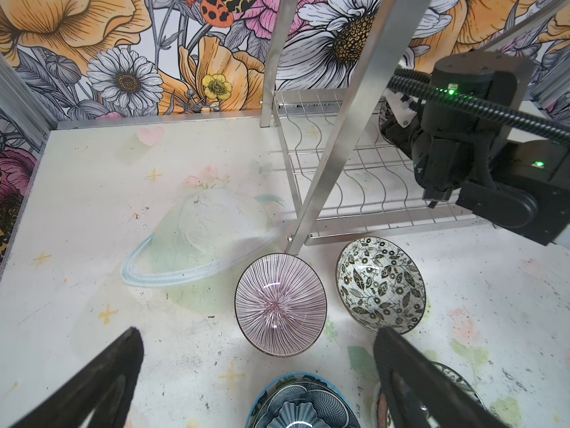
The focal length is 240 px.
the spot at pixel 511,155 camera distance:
23.2 centimetres
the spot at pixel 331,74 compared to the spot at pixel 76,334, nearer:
The spot at pixel 76,334
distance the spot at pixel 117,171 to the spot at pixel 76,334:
24.8 centimetres
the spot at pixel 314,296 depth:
32.6 centimetres
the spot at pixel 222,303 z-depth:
34.0 centimetres
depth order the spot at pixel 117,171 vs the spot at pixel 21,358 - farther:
The spot at pixel 117,171
